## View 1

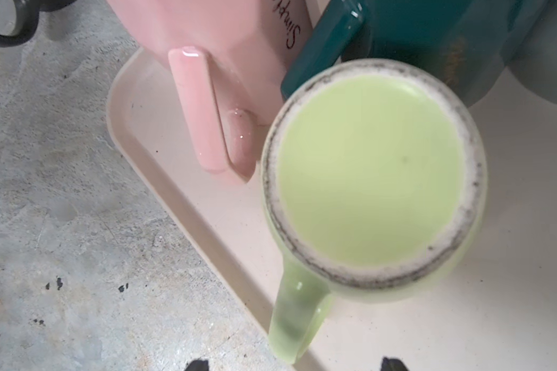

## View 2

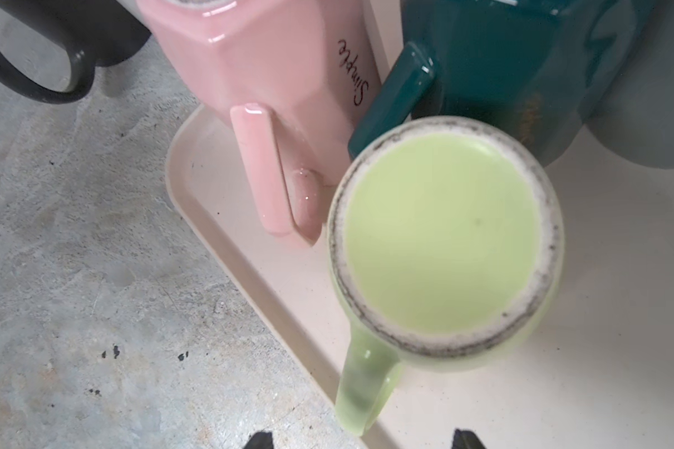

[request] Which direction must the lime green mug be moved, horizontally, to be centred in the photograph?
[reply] left
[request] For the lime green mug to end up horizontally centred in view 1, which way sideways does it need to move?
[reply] left
